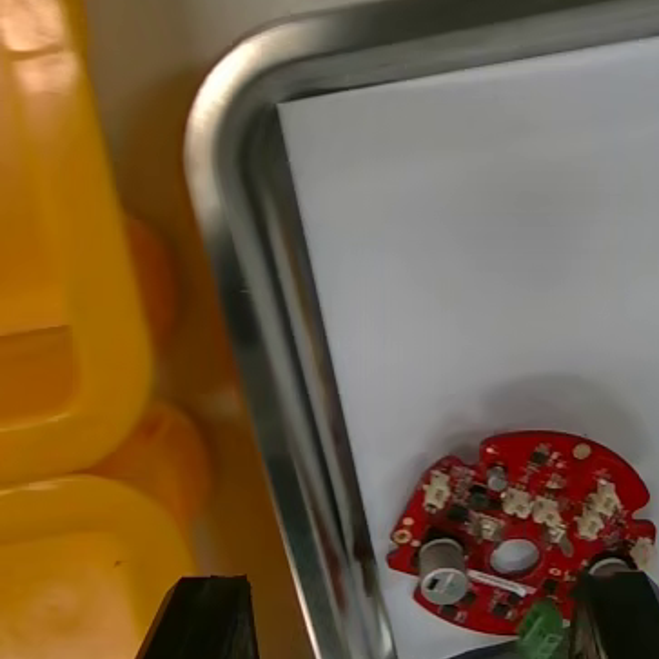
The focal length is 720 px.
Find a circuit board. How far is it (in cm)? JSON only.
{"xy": [520, 521], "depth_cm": 24.8}
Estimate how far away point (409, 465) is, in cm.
24.8
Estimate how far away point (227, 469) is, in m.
0.241
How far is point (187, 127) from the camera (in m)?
0.195
